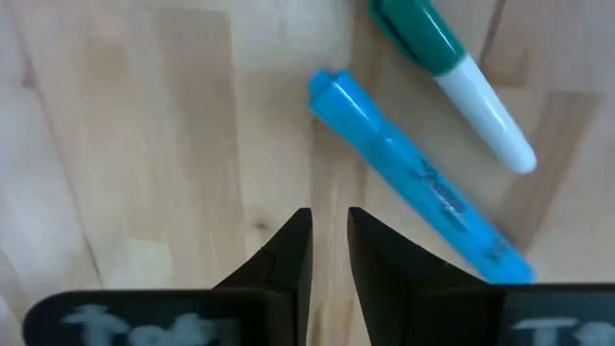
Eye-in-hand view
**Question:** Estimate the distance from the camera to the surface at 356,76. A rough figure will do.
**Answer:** ~11 centimeters

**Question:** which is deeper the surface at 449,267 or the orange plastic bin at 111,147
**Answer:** Not in the image

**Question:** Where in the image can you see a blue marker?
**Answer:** 413,183

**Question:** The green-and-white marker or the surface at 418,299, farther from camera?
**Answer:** The green-and-white marker

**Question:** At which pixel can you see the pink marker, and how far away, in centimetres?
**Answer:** Not in this picture

